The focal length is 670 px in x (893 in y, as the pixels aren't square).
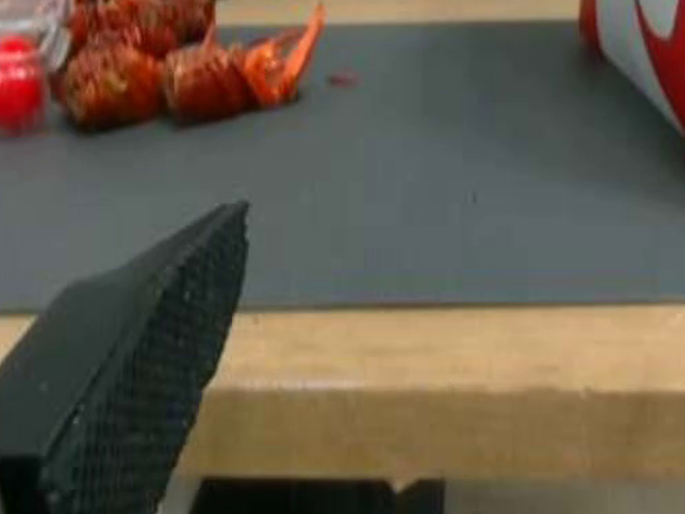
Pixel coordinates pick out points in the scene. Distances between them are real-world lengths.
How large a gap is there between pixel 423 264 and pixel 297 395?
61mm

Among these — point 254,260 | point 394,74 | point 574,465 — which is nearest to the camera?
point 574,465

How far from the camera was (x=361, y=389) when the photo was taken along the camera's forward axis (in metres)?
0.173

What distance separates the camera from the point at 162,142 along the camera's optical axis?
13.42 inches

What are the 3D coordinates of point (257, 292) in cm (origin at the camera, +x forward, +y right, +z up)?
(21.6, -2.5, -0.8)

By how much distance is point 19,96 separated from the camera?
0.361 meters

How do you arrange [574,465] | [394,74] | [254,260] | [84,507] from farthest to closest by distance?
1. [394,74]
2. [254,260]
3. [574,465]
4. [84,507]

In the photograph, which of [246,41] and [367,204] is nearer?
[367,204]

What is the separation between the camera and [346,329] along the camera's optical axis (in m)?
0.195

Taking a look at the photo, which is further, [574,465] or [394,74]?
[394,74]

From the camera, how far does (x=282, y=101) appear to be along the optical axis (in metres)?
0.376

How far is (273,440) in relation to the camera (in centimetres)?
18.1

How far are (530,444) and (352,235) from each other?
94 millimetres

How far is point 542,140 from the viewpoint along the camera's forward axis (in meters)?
0.301

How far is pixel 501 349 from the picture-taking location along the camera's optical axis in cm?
17.7

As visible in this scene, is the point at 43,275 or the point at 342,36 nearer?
the point at 43,275

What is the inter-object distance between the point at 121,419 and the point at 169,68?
28.3 centimetres

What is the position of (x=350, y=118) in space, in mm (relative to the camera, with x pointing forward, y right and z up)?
(351, 6, 54)

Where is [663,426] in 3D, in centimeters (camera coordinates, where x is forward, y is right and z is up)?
(15.9, 8.1, -3.3)

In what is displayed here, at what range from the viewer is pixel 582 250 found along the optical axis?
0.704 feet

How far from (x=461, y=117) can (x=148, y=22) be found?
0.242 metres

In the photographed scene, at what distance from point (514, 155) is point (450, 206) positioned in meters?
0.054
